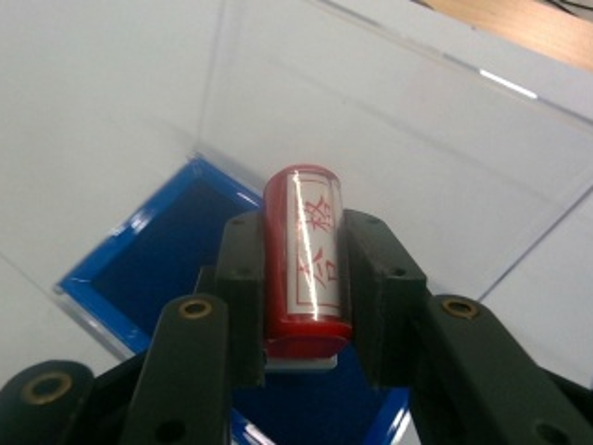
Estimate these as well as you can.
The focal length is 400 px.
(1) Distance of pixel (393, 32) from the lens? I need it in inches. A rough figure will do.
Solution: Its depth is about 11in.
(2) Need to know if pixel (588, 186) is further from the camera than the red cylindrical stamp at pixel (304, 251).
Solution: yes
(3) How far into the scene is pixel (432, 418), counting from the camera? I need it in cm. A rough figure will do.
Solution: 7cm from the camera.
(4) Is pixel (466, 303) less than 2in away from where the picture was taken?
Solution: no
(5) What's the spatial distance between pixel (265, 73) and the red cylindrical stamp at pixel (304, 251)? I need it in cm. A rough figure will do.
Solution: ~18cm
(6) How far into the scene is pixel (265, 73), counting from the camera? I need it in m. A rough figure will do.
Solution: About 0.24m.
